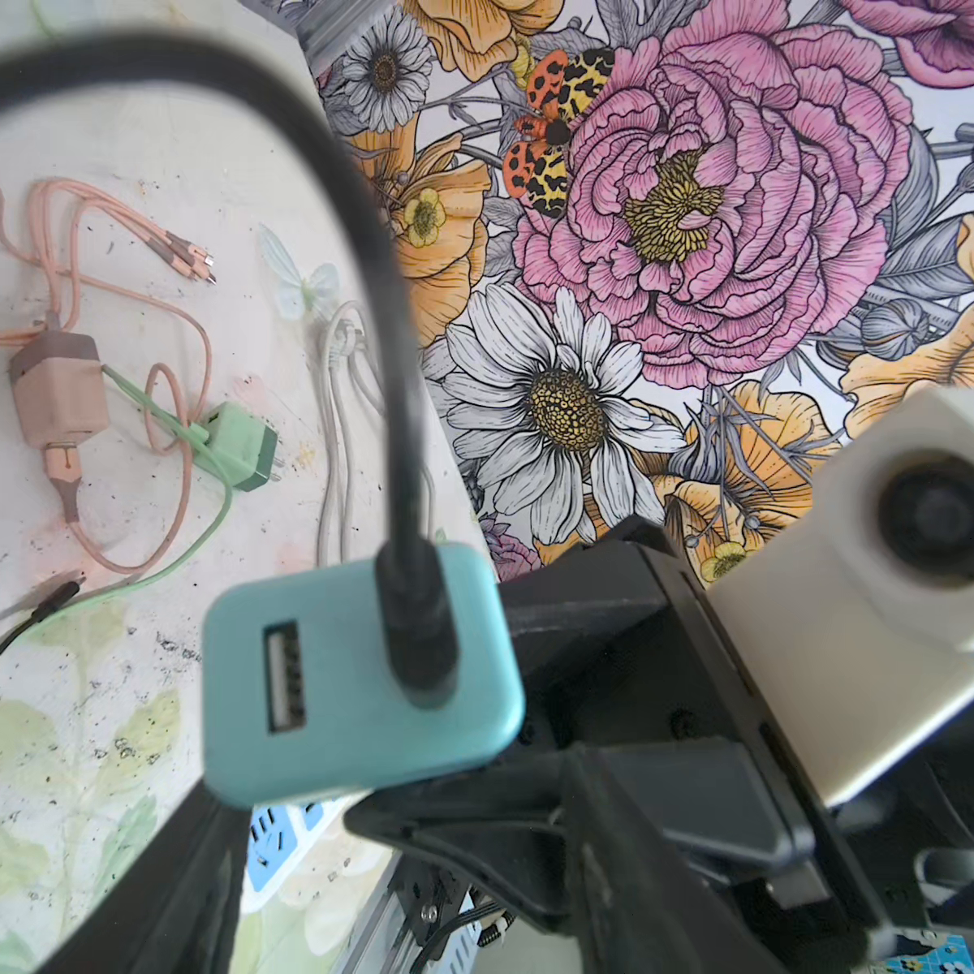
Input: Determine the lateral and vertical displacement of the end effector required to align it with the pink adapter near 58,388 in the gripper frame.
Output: 163 millimeters to the left, 3 millimeters up
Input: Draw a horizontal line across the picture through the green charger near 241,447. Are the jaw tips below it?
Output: Yes
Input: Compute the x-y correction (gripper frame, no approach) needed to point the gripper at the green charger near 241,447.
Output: 106 millimeters to the left, 61 millimeters down
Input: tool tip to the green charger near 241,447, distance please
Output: Approx. 293 millimeters
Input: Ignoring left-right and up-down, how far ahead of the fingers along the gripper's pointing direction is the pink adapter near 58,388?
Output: Approx. 188 millimeters
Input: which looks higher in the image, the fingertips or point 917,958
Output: The fingertips
